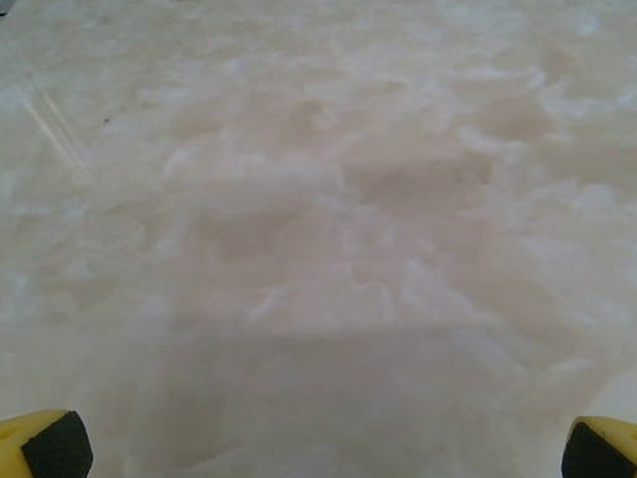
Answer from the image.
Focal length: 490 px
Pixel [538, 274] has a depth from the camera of 198 mm.
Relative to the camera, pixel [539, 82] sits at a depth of 271 mm.
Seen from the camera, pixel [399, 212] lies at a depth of 225 mm.
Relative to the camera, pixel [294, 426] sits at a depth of 171 mm.
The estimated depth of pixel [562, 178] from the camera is 228 mm.
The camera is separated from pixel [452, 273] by 203 mm.
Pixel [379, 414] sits 170 mm from the camera.
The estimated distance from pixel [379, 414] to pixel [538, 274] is 88 mm.
